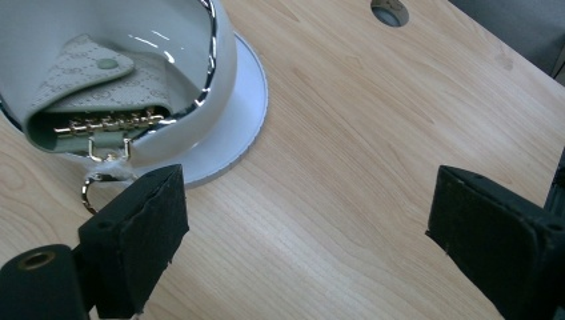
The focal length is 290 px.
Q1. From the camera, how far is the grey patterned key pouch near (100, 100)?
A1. I'd say 14.0 cm.

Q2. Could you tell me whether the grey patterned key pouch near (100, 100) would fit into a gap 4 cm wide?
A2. no

